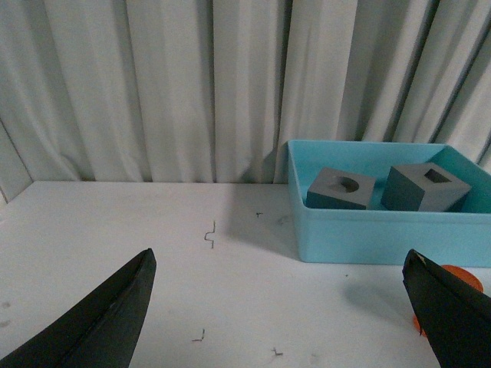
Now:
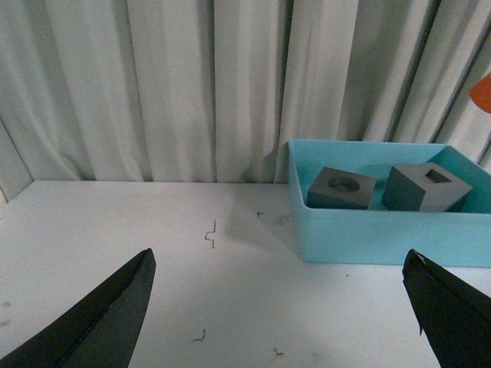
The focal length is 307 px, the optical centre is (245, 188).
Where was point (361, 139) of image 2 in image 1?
[361, 139]
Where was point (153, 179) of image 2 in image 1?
[152, 180]
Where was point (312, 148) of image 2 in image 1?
[312, 148]
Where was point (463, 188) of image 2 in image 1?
[463, 188]
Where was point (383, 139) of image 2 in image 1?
[382, 139]
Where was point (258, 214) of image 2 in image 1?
[258, 214]
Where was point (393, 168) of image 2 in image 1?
[392, 168]
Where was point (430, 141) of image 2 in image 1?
[430, 141]
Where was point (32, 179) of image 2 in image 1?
[32, 180]
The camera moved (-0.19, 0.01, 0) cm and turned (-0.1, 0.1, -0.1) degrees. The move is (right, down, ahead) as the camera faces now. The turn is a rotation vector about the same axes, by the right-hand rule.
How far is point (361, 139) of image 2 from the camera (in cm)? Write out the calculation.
Match in image 1: (361, 139)
Lens distortion: small
Corrected for the turn = (361, 139) rotated by (0.1, -0.1, 0.1) degrees = (361, 139)
Disparity in x = 361 - 361 = 0 px, too small to triangulate
Depth by eye: about 62.6 cm
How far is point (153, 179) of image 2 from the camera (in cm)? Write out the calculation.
Match in image 1: (152, 180)
Lens distortion: small
Corrected for the turn = (152, 180) rotated by (0.1, -0.1, 0.1) degrees = (151, 179)
Disparity in x = 151 - 153 = -2 px, too small to triangulate
Depth by eye: about 64.8 cm
